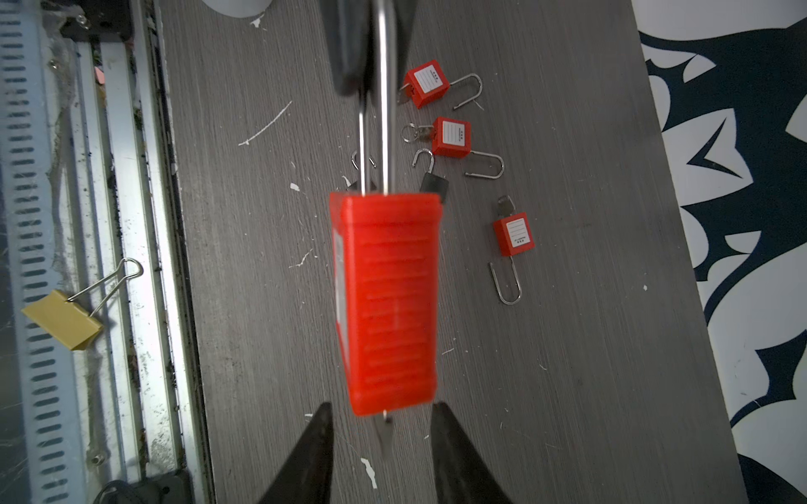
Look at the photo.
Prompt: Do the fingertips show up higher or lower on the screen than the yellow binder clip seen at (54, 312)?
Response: lower

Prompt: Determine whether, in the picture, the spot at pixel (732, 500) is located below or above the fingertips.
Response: below

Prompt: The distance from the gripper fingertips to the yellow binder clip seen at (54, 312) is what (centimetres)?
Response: 32.7 centimetres

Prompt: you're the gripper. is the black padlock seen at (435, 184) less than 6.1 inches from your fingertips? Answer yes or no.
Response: no

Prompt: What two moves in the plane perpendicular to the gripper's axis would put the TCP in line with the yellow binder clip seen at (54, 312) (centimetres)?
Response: left: 28.7 centimetres, down: 6.6 centimetres

